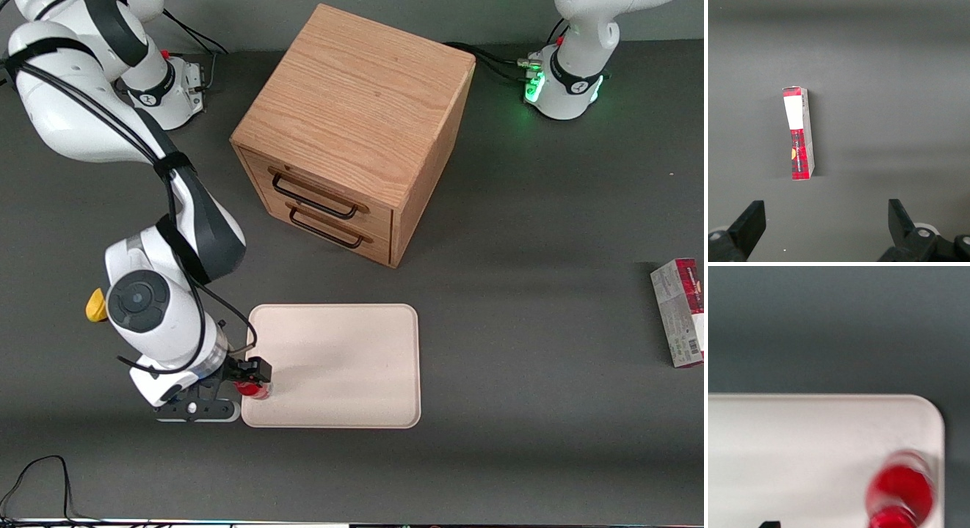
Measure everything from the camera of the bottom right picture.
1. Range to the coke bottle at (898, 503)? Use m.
Approximately 0.199 metres.
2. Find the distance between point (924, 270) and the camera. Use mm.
Maybe 356 millimetres.
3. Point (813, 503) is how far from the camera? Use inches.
Close to 14.5 inches.
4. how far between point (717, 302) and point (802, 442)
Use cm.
It's about 17.8 centimetres.
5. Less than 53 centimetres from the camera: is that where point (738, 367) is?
yes
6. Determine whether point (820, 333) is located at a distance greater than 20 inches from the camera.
no
